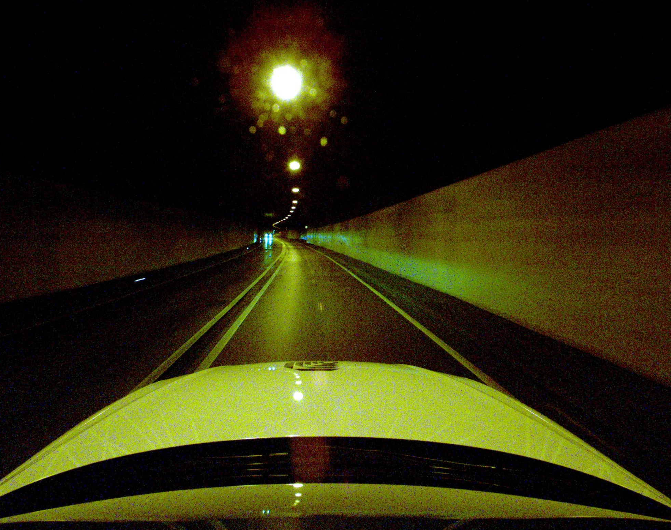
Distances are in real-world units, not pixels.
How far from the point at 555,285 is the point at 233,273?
457 inches

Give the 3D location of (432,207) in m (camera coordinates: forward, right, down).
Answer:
(9.13, 2.60, -1.55)

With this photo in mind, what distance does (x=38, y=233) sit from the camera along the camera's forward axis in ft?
22.8

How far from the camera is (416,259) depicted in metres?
10.6

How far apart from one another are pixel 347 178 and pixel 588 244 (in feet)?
53.5

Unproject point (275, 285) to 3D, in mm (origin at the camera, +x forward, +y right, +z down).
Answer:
(10369, -1924, 621)

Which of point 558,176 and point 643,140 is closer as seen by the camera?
point 643,140

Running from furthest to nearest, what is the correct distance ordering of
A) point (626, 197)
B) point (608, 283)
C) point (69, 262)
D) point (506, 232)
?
point (69, 262) → point (506, 232) → point (608, 283) → point (626, 197)

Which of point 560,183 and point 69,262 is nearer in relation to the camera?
point 560,183

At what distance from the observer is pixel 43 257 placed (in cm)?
713

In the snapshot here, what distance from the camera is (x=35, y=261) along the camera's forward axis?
6.91 metres

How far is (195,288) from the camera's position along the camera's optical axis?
10.0m

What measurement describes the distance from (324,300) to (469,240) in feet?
11.3

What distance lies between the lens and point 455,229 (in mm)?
7880

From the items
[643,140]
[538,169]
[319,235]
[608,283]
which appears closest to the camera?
[643,140]

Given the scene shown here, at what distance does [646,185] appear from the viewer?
356cm

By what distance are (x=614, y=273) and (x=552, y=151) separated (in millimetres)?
1830

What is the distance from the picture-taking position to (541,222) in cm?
510

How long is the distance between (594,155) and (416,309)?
3.86 meters

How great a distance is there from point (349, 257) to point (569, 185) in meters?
16.4

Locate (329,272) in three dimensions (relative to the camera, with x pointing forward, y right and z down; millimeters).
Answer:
(13705, -290, 278)

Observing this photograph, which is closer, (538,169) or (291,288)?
(538,169)

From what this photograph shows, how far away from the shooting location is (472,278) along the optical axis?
23.5 ft
